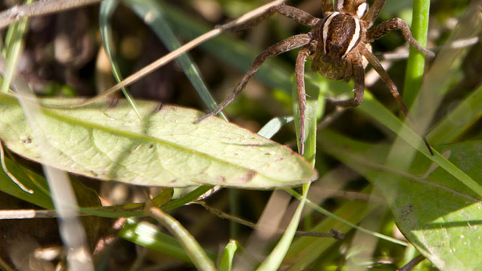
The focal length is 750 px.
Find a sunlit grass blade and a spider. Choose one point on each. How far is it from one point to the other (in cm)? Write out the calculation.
Sunlit grass blade: pixel (109, 46), depth ≈ 13.4 cm
Spider: pixel (339, 38), depth ≈ 13.4 cm
Gap in the image plane ≈ 4.1 cm
Depth gap = 13.4 - 13.4 = 0.0 cm
Distance = √(gap in the image plane² + depth gap²) = √(4.1² + 0.0²) = 4.1 cm
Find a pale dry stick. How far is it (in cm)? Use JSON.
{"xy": [229, 27], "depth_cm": 13.2}
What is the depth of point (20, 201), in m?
0.122
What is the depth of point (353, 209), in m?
0.124
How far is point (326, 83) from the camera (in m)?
0.131
